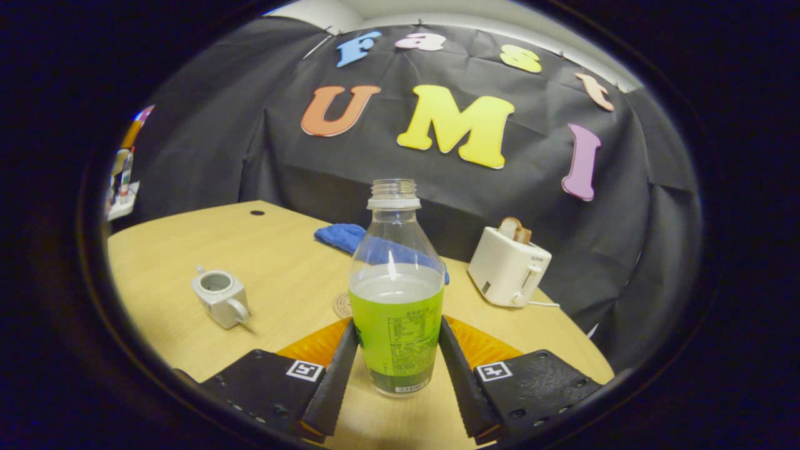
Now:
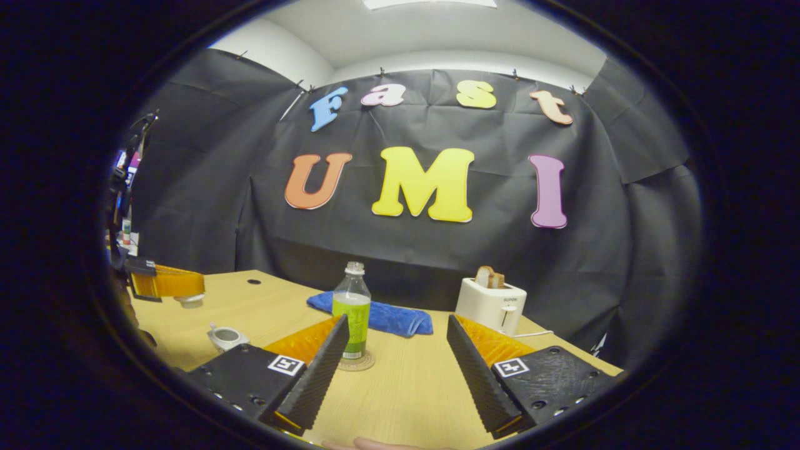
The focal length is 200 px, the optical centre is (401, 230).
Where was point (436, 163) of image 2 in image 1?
[473, 106]
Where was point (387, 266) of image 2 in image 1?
hidden
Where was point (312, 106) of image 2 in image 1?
[340, 46]
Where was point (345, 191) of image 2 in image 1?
[369, 120]
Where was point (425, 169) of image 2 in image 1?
[461, 109]
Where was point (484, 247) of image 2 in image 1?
[512, 199]
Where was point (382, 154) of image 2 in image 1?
[415, 89]
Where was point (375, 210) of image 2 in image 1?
[400, 141]
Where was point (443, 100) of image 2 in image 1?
[485, 55]
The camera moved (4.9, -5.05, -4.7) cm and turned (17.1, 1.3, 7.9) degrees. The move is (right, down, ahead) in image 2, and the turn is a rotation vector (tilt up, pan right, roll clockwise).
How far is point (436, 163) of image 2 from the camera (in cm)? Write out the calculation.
Match in image 1: (473, 106)
Lens distortion: too large to triangulate
Depth by eye ≈ 70.8 cm
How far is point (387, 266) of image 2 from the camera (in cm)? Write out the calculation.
Match in image 1: hidden, so can't triangulate
Depth by eye ≈ 68.7 cm
